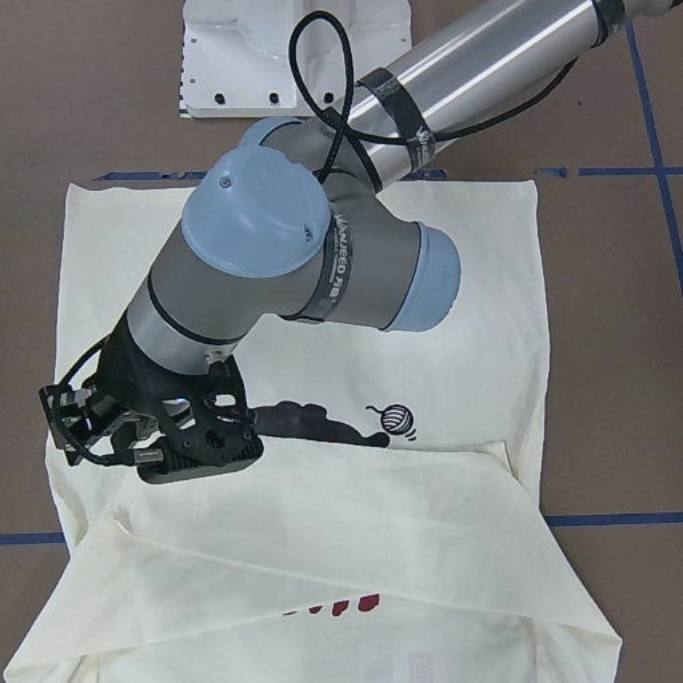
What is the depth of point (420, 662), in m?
0.787
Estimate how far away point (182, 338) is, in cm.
58.5
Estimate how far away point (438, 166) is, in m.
1.014
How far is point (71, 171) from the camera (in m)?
0.984
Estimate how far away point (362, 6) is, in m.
1.048
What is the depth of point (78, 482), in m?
0.839
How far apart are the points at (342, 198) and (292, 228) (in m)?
0.117
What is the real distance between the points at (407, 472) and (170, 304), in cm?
34.4
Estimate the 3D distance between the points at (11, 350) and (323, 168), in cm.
41.1
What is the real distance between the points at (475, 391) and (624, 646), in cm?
27.0
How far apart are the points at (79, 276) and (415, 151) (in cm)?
40.4
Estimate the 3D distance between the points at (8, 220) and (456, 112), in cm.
51.9
